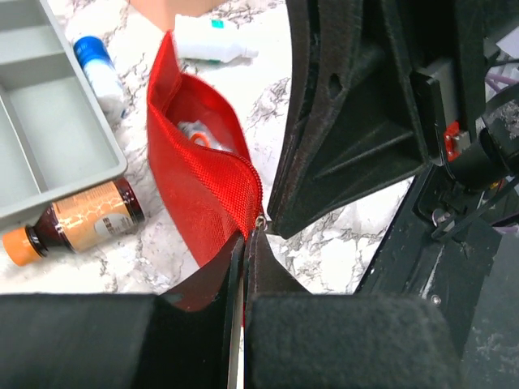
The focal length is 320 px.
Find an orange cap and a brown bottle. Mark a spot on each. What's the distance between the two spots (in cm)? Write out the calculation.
Orange cap: pixel (19, 247), depth ≈ 23.5 cm
Brown bottle: pixel (83, 219), depth ≈ 24.6 cm
Offset in the image plane ≈ 4.7 cm
Depth offset = 24.6 - 23.5 = 1.1 cm
Distance = √(offset in the image plane² + depth offset²) = √(4.7² + 1.1²) = 4.8 cm
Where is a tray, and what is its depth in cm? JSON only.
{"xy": [60, 150], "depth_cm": 30.5}
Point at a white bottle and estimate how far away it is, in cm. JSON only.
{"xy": [203, 38], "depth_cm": 35.9}
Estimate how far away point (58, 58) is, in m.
0.31
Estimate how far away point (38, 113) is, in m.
0.31
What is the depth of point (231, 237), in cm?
13.1
